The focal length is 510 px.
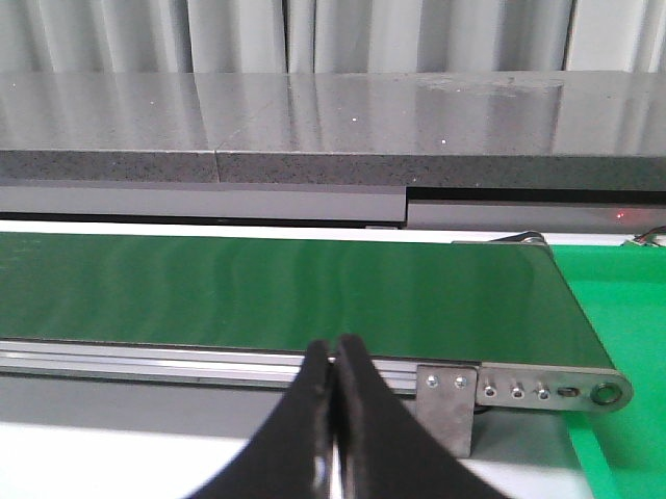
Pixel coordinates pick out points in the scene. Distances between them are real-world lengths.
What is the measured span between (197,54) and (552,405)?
112.1cm

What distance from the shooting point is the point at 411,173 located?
1.865 feet

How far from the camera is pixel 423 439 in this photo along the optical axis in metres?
0.074

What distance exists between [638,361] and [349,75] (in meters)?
0.865

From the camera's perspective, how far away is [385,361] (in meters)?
0.294

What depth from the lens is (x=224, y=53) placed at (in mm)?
1201

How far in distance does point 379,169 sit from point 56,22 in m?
1.010

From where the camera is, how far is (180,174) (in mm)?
601

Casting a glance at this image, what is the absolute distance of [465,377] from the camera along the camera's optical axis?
28.8cm

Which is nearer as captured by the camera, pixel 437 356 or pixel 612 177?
pixel 437 356

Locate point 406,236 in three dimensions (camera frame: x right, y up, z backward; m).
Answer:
(0.089, 0.001, -0.593)

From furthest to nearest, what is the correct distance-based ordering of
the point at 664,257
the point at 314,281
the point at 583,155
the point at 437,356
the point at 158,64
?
the point at 158,64 → the point at 583,155 → the point at 664,257 → the point at 314,281 → the point at 437,356

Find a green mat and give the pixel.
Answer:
(624, 313)

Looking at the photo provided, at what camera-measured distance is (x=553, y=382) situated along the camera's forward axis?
0.920 feet

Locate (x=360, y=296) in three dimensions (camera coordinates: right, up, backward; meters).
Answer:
(0.021, -0.041, -0.351)

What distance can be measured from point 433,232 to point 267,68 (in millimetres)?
729

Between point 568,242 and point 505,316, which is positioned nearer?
point 505,316

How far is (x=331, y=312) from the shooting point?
1.101 feet

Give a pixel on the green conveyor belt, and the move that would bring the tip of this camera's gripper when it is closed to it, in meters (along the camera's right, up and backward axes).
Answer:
(282, 282), offset (-0.037, -0.001, -0.255)
